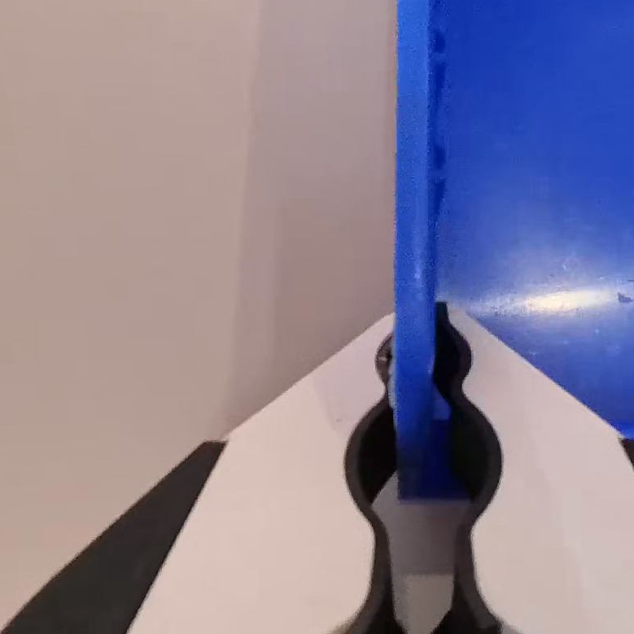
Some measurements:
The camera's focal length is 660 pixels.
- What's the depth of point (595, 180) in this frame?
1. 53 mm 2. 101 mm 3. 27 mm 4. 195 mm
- 4. 195 mm
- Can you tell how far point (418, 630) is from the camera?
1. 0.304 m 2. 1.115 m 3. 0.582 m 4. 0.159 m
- 4. 0.159 m
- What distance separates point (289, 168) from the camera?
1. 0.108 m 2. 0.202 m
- 2. 0.202 m
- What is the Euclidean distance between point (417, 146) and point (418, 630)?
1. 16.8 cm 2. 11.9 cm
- 2. 11.9 cm
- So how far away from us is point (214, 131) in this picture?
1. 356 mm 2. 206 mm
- 2. 206 mm
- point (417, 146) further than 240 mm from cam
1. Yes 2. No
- 2. No
